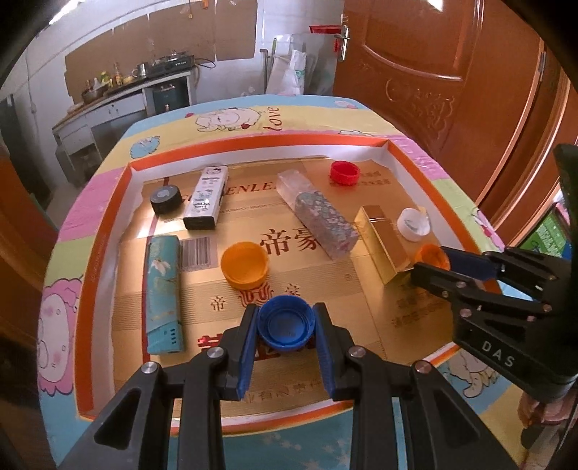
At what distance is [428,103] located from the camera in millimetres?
435

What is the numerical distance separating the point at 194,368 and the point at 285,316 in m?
0.06

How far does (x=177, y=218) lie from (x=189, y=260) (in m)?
0.05

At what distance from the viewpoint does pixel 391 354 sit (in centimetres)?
12.1

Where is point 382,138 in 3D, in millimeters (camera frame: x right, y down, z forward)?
(115, -138, 225)

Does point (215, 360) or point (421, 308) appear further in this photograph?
point (421, 308)

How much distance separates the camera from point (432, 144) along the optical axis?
49.0cm

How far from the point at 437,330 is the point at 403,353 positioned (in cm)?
3.7

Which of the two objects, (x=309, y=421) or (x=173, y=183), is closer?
(x=309, y=421)

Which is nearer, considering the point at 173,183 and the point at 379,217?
the point at 379,217

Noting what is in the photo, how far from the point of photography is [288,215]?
0.18 metres

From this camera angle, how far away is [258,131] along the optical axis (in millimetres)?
277

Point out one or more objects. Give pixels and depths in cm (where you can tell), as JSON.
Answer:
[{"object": "teal box", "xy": [163, 293], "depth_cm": 12.0}, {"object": "patterned clear box", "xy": [319, 212]}, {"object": "shallow orange-rimmed tray", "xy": [101, 260], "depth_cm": 12.2}, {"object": "black-and-white box", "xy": [205, 197], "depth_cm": 16.6}, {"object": "black cap", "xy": [167, 199], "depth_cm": 16.8}, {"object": "yellow-orange cap", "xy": [243, 265], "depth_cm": 13.8}]

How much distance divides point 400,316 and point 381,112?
2.610ft

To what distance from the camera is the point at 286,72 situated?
3.359 feet

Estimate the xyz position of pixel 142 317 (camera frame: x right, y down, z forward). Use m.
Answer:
(-0.097, 0.043, 0.121)

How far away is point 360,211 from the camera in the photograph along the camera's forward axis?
165 mm

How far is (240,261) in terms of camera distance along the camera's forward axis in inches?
5.47
